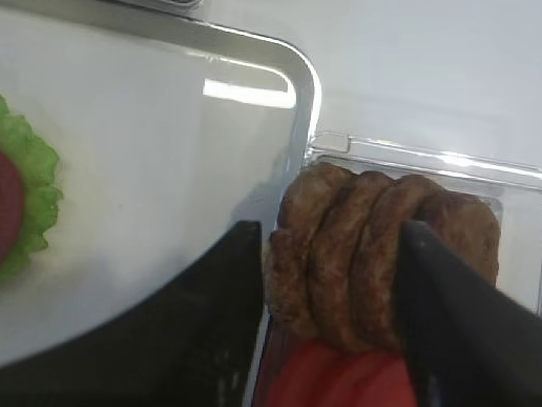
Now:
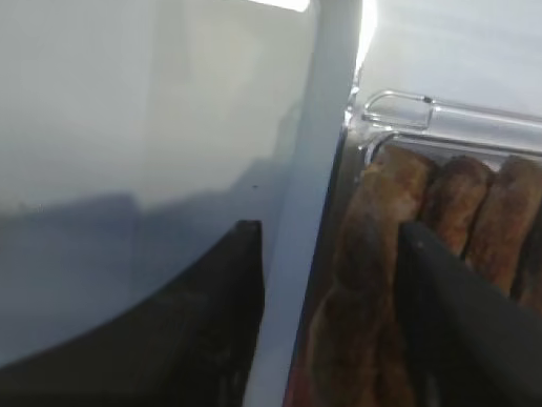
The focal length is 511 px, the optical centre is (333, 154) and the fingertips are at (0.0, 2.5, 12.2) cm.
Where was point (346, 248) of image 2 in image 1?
[282, 205]
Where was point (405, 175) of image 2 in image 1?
[325, 173]
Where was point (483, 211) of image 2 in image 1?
[380, 199]
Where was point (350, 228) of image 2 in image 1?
[285, 196]
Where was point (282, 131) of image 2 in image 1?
[274, 166]
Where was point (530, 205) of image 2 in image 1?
[410, 196]
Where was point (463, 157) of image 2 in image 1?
[373, 170]
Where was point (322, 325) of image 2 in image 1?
[268, 247]
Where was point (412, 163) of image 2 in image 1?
[332, 168]
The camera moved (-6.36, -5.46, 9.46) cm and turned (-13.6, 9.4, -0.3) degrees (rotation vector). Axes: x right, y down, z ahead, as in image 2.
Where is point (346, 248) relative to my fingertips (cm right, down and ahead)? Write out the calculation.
Match in image 1: (282, 205)
Lens distortion: small
Without the rotation = (282, 205) rotated by (13.6, -9.4, 0.3) degrees = (194, 82)
Disparity in y = 82 - 248 = -166 px
Pixels from centre = 82 - 154 = -72 px
Depth = (focal length × move down - pixels from centre × move ahead) / disparity = (511 × (-5.46) - (-72) × 9.46) / (-166) = (-2790.06 - (-681.12)) / (-166) = -2108.94 / (-166) = 12.7 cm
Right of the camera = (x - centre x) × depth / focal length = (346 - 333) × 12.7 / 511 = 0.3 cm
Down from the camera = (y - centre y) × depth / focal length = (248 - 154) × 12.7 / 511 = 2.3 cm
Offset = (right, down, depth) - fingertips = (0.3, 2.3, 12.7) - (0.0, 2.5, 12.2) = (0.3, -0.2, 0.5) cm
Between the fingers? yes
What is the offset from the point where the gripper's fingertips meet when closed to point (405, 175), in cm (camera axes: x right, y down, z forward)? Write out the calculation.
Match in image 1: (325, 173)
Lens distortion: small
Without the rotation = (325, 173) rotated by (13.6, -9.4, 0.3) degrees = (239, 49)
Disparity in x = 239 - 405 = -166 px
Pixels from centre = 239 - 333 = -94 px
Depth = (focal length × move right - pixels from centre × move ahead) / disparity = (511 × (-6.36) - (-94) × 9.46) / (-166) = (-3249.96 - (-889.24)) / (-166) = -2360.72 / (-166) = 14.2 cm
Right of the camera = (x - centre x) × depth / focal length = (405 - 333) × 14.2 / 511 = 2.0 cm
Down from the camera = (y - centre y) × depth / focal length = (175 - 154) × 14.2 / 511 = 0.6 cm
Offset = (right, down, depth) - fingertips = (2.0, 0.6, 14.2) - (0.0, 2.5, 12.2) = (2.0, -1.9, 2.0) cm
Between the fingers? no
